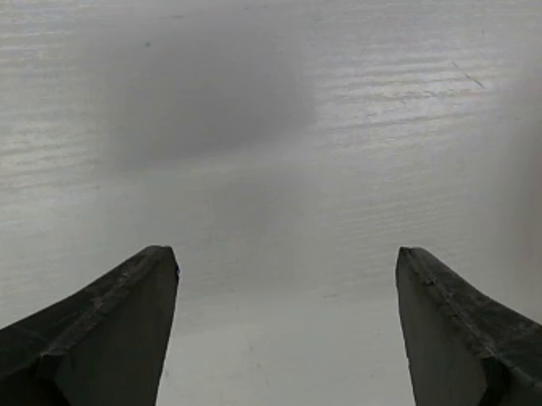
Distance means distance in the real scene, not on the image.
**How far from point (448, 198) is point (453, 139)?**
Approx. 2.2cm.

**Estimate how far from the lens point (525, 322) is.**
Approx. 9.4cm.

**Point (361, 359) is less than 40cm from camera, true? Answer yes or no.**
Yes.

**Which is at a greater distance from the camera, point (435, 390) or point (453, 139)?**
Point (453, 139).

**Distance from point (525, 322) to point (141, 215)?**
Approx. 13.0cm.

**Is point (141, 215) out past 38cm from the camera? Answer yes or no.**
No.

**Work out how far point (448, 198) is from the camera's viewpoint.**
Approx. 21.0cm.

